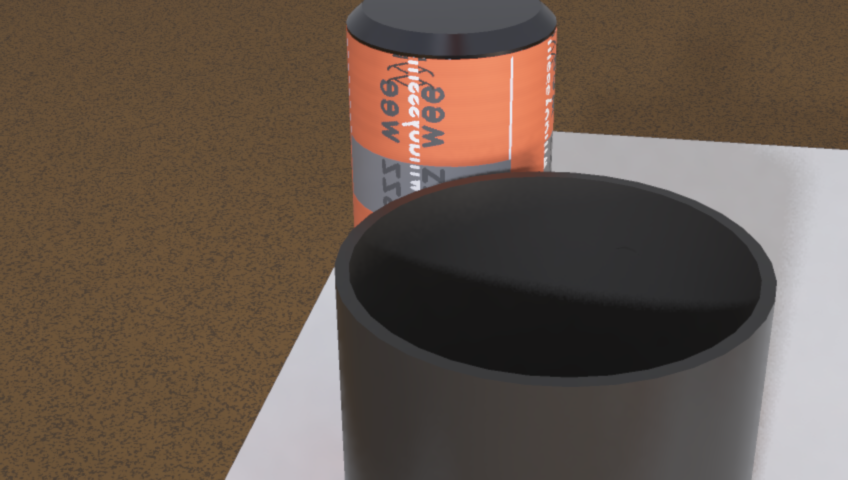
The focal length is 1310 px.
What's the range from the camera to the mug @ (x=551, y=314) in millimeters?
326 mm, roughly.
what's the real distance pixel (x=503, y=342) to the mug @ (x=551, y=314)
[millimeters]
My estimate is 14 mm.
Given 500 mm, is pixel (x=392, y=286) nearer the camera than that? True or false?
true
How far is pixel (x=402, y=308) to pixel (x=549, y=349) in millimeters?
About 45 mm apart.
